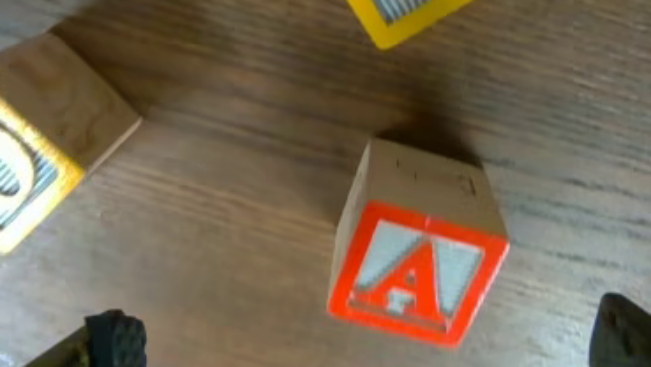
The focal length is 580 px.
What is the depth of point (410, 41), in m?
0.128
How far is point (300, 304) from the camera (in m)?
0.159
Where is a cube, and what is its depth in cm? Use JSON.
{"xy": [420, 232], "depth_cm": 11.2}
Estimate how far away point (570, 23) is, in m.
0.124
